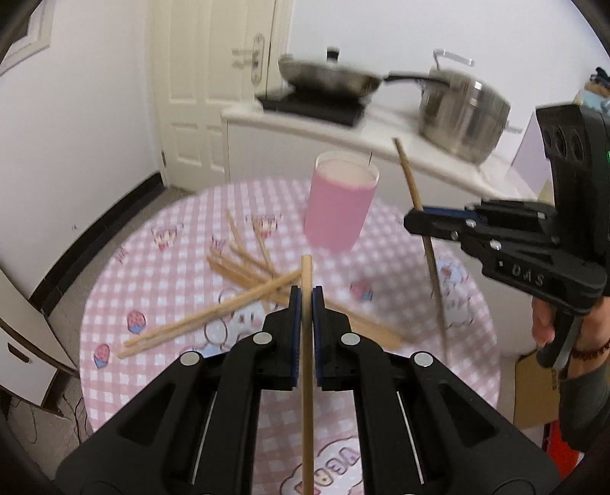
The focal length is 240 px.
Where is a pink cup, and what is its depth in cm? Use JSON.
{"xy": [337, 212], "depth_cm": 27.5}
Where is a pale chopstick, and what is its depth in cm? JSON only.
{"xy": [445, 349], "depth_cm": 22.2}
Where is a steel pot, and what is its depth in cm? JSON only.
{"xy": [464, 115], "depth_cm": 45.4}
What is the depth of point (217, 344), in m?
0.210
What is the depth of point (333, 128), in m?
0.510
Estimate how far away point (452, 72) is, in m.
0.434
